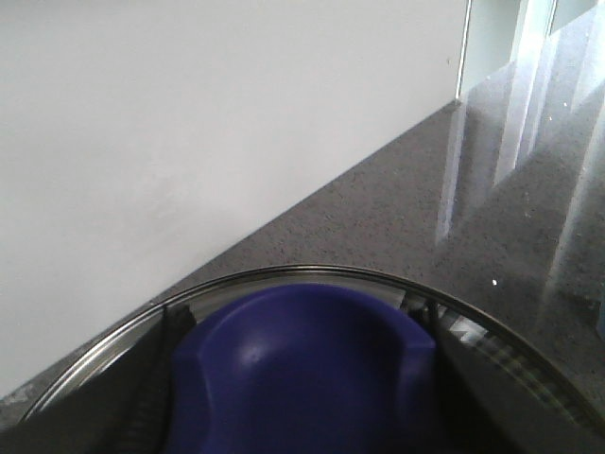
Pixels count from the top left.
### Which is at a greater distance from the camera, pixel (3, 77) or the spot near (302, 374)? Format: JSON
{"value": "pixel (3, 77)"}

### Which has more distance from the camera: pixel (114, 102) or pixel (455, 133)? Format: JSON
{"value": "pixel (455, 133)"}

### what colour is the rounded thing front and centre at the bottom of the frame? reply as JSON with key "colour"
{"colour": "dark blue"}

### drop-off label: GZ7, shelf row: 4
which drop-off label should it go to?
GZ7

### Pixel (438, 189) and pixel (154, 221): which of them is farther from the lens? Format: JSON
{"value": "pixel (438, 189)"}

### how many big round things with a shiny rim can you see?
Just one

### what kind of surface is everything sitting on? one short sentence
It's a dark, speckled, shiny countertop.

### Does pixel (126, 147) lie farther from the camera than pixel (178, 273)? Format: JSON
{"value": false}

